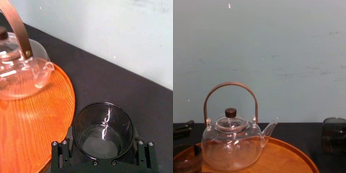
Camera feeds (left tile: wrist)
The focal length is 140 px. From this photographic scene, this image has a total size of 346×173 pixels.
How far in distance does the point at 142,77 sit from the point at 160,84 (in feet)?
0.159

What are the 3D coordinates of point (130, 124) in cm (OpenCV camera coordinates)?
(5.3, 4.6, 16.7)

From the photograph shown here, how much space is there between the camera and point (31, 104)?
0.295 meters

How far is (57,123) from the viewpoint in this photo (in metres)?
0.263

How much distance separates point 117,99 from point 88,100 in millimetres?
65

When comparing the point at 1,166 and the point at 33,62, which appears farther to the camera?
the point at 33,62

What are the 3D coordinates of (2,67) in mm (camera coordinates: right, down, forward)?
(-146, -33, 256)

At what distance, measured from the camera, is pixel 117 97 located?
31.0 centimetres

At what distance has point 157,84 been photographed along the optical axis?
0.338 metres

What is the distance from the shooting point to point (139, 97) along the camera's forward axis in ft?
1.012

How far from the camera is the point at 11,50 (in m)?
0.261

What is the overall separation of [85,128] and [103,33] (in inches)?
10.48

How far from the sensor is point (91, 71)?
14.65 inches

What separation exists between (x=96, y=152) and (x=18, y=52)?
0.211m

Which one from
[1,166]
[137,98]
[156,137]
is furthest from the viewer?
[137,98]

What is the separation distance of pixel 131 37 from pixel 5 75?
273 mm

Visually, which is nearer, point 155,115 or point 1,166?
point 1,166

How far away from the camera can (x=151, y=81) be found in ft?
1.130

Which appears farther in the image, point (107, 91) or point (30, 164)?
point (107, 91)

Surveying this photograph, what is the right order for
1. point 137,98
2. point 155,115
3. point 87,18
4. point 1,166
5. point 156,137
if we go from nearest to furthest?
point 1,166, point 156,137, point 155,115, point 137,98, point 87,18

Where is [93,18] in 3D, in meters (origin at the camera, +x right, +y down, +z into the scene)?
(0.018, -0.172, 0.362)

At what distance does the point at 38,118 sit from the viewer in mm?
272

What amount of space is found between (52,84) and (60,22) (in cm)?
22.4
